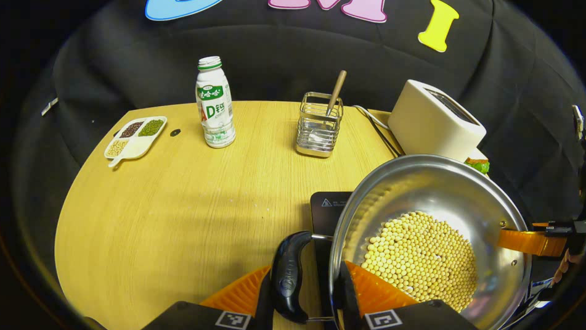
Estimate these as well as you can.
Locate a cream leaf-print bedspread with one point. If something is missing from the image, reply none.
none

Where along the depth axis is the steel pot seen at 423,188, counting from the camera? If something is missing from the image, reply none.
0.211 m.

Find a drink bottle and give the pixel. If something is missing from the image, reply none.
215,104

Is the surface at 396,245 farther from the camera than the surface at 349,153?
Nope.

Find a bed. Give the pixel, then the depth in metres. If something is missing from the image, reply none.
none

